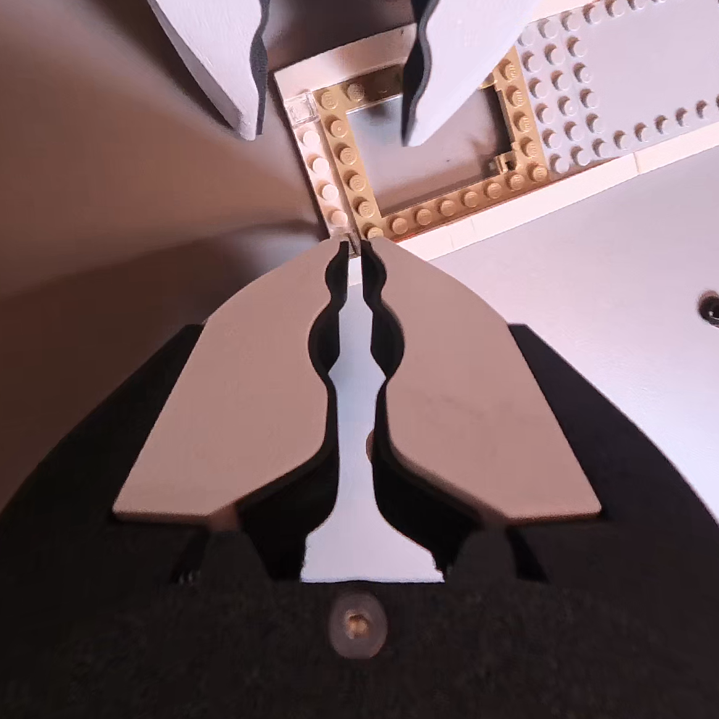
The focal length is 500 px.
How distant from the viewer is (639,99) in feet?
0.504

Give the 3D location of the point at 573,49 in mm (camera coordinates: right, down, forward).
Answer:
(67, -98, 142)

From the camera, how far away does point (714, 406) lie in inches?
7.70

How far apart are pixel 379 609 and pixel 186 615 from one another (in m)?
0.020

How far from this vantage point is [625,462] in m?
0.074

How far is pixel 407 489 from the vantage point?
0.242 ft

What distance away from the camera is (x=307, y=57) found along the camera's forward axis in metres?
0.132

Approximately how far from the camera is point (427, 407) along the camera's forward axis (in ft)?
0.266

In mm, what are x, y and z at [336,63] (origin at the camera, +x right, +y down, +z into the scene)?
(-7, -84, 128)

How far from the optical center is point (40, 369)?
5.56 inches

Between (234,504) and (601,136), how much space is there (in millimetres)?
159

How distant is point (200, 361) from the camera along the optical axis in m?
0.088

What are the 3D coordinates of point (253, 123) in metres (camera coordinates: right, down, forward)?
(-0.028, -0.062, 0.120)

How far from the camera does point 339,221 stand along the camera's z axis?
14.3 cm

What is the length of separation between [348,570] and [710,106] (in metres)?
0.201
